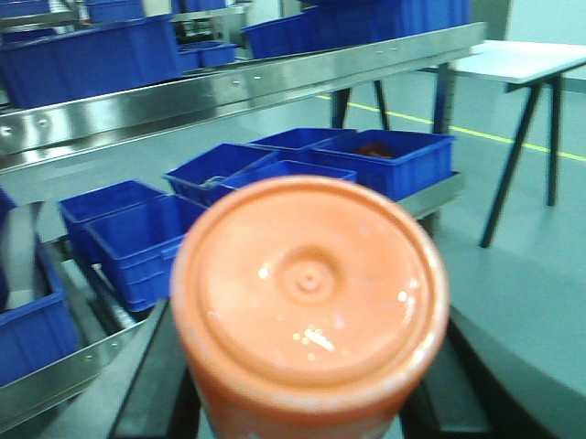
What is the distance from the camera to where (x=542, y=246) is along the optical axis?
2.442 meters

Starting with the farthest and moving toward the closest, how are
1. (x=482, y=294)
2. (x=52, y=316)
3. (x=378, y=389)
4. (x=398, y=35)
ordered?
(x=482, y=294)
(x=398, y=35)
(x=52, y=316)
(x=378, y=389)

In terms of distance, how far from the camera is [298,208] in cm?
9.2

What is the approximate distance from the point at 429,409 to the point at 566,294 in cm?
241.2

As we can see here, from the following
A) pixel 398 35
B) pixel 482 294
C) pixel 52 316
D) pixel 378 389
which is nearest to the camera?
pixel 378 389

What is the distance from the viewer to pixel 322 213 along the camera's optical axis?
3.60 inches

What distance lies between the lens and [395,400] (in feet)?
0.245

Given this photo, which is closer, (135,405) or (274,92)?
(135,405)

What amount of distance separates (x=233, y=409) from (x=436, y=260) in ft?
0.147

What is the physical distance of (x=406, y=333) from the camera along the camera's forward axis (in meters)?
0.077

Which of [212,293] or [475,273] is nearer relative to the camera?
[212,293]

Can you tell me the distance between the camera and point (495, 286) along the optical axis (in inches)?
85.85

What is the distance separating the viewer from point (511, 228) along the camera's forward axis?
8.597ft

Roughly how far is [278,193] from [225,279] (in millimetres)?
22

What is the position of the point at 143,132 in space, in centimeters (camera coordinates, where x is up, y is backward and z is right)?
(14.5, -90.7, -29.7)

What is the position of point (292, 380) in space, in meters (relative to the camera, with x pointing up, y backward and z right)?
(-0.028, -0.072, 0.000)

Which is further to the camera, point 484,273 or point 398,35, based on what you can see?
point 484,273

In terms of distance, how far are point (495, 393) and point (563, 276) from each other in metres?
2.519

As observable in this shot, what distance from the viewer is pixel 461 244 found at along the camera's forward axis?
2.498 meters

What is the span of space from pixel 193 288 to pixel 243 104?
3.041 ft

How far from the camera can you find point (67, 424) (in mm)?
71

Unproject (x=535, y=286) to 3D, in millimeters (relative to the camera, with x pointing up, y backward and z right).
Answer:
(-391, -2167, 1151)

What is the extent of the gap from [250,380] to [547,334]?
218.7 centimetres
